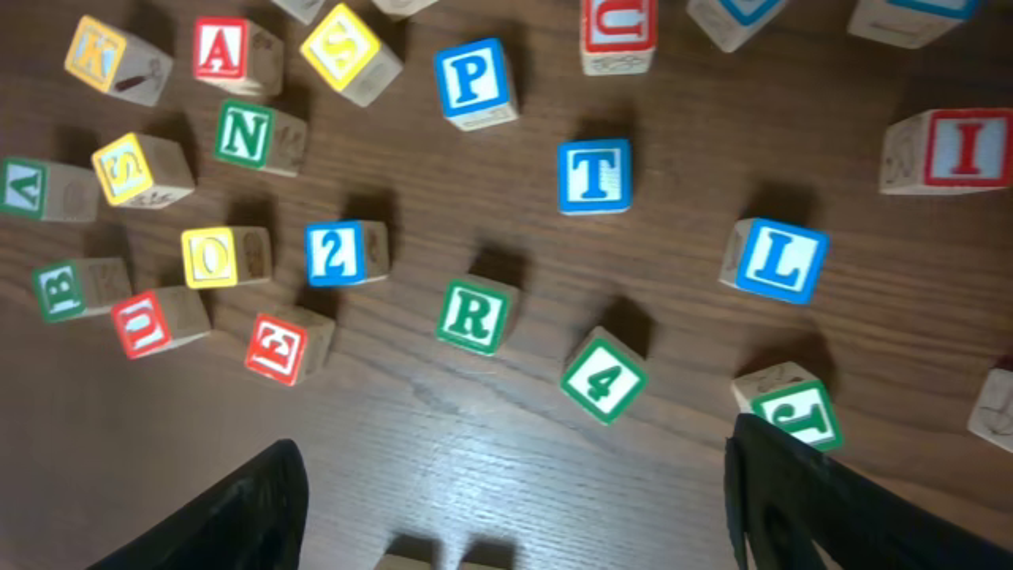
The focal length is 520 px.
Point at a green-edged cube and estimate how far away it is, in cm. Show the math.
Position in the image: (607, 369)
Edges: (576, 353), (634, 400)
Span in pixels = √((634 − 576)² + (400 − 353)²) = 75 px
Real span ≈ 3.2 cm
Distance = focal length × real span ÷ span in pixels = 520 × 3.2 ÷ 75 = 22.2 cm
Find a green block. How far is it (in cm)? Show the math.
Position in the image: (244, 119)
Edges: (238, 163), (250, 104)
Span in pixels = √((250 − 238)² + (163 − 104)²) = 60 px
Real span ≈ 2.9 cm
Distance = focal length × real span ÷ span in pixels = 520 × 2.9 ÷ 60 = 25.1 cm
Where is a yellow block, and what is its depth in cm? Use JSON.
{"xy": [339, 48], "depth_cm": 23.7}
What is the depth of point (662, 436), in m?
0.254
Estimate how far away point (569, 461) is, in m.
0.264
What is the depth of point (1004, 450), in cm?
22.6
